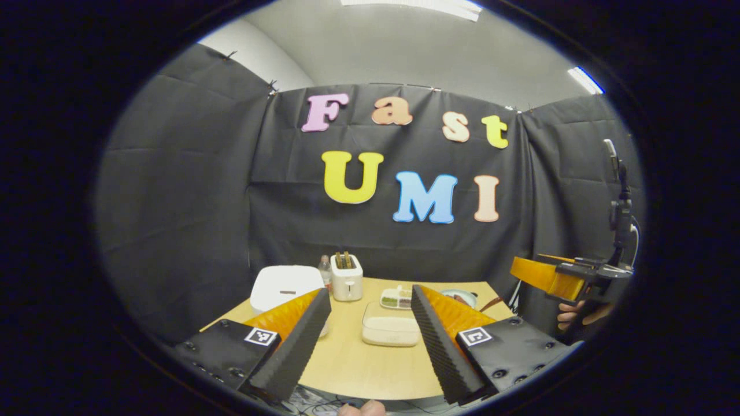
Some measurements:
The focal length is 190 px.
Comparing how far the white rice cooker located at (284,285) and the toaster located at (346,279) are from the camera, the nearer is the white rice cooker.
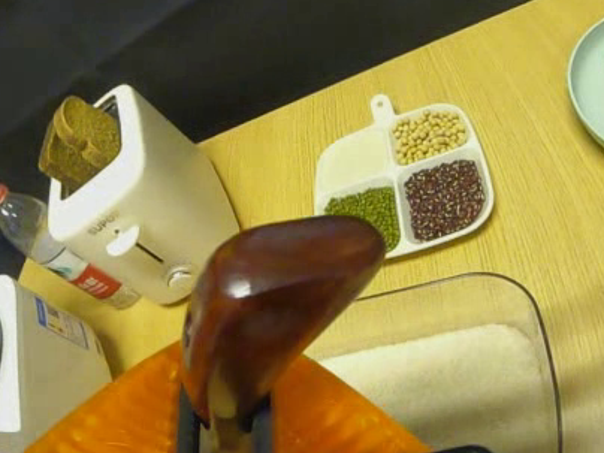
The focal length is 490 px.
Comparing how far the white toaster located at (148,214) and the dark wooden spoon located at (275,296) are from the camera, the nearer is the dark wooden spoon.
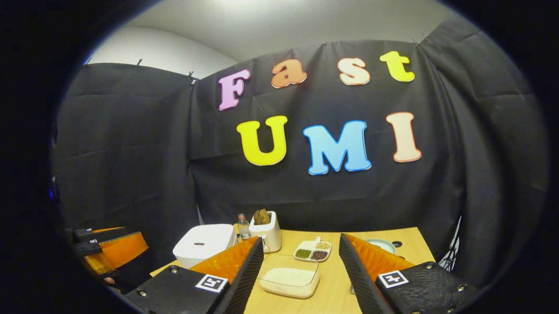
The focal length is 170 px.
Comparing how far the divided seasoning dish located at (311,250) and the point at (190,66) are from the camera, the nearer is the divided seasoning dish located at (311,250).
